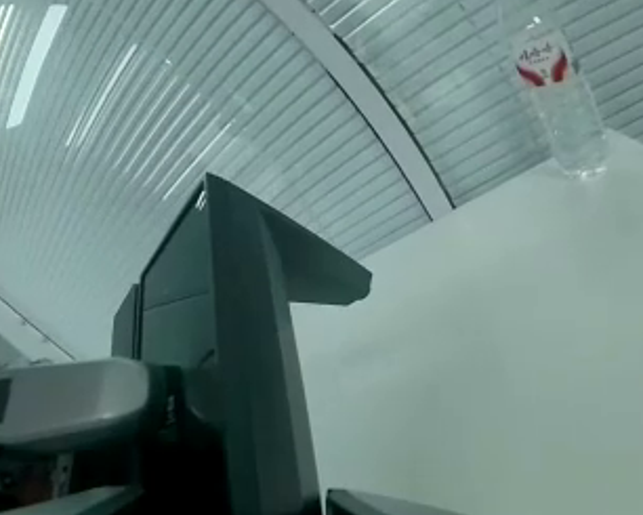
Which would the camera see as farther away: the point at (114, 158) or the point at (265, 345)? I think the point at (114, 158).
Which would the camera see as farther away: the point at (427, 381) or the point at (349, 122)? I think the point at (349, 122).
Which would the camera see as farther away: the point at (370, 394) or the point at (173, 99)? I think the point at (173, 99).
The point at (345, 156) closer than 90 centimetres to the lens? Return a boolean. true
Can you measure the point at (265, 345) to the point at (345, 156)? That's roughly 44.2 centimetres.
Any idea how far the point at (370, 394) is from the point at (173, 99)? Around 50.7 centimetres.
